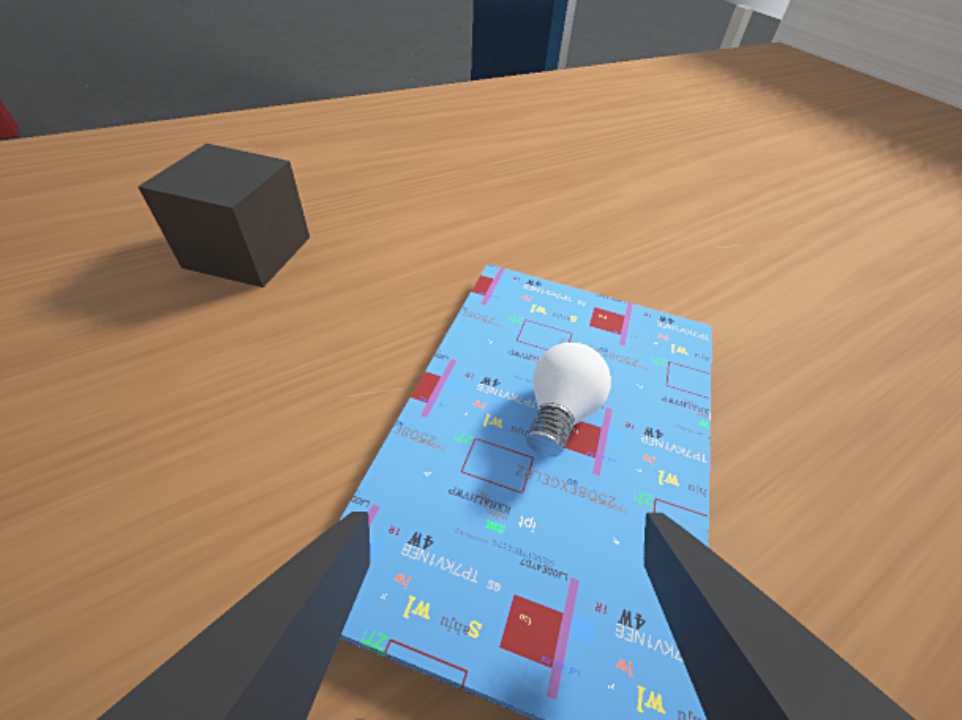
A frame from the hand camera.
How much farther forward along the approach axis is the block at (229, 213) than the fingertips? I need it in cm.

9.4 cm

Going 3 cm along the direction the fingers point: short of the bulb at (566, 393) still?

yes

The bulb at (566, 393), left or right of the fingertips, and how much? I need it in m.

right 0.021 m

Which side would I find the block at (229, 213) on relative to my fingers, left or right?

left

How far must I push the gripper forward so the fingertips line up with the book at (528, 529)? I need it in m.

0.028 m

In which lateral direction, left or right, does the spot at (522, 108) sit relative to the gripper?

right

